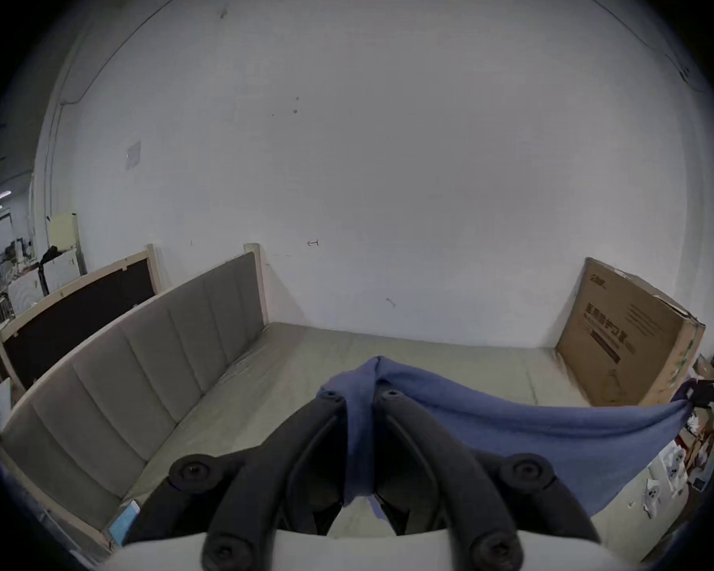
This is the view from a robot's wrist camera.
Query: Using depth, how far is the spot at (308, 301) from the spot at (478, 283) (centimetres)?
Result: 72.9
Query: Determine the distance from the spot at (535, 319) to the spot at (552, 216). Report lengths in centimetres.
Result: 47.3
Query: Which object lies further away from the lens, the spot at (535, 319) or the spot at (188, 263)?
Result: spot at (188, 263)
Query: Looking at this photo, would you say the spot at (190, 238) is nearer to the camera than the spot at (478, 283)?
Result: no
Query: Am I right that the spot at (241, 384) is closer to the camera than the spot at (308, 301), or not?
Result: yes
Query: Distance of the spot at (552, 216) from the lens (centimetres)?
Result: 66.4
